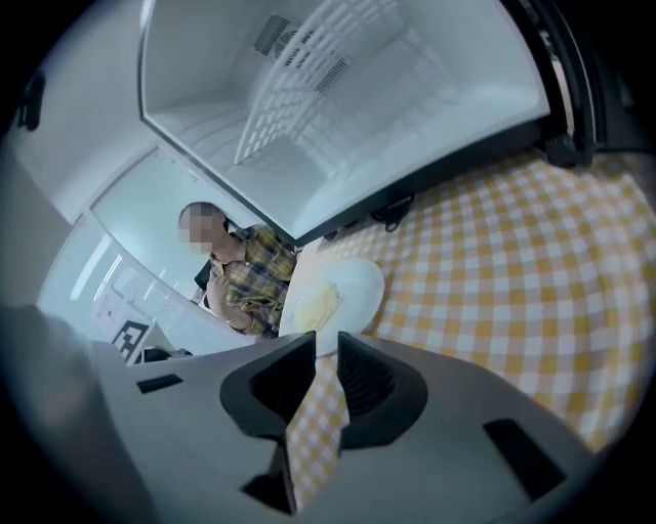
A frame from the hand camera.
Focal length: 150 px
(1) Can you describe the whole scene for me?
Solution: A gripper reaches over a table with a yellow and white checked cloth, where a white plate holds something pale yellow. Behind the plate is a large open container with a white interior and a white slatted rack inside. A person in a plaid shirt is in the background, with their face blurred out.
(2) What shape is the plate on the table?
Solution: Round
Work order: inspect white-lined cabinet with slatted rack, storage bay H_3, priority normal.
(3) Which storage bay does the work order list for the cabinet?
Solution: Storage bay H_3
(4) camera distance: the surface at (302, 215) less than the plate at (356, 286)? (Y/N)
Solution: N
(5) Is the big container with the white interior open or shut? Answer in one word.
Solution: Open
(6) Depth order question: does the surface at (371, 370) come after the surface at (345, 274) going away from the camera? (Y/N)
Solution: N
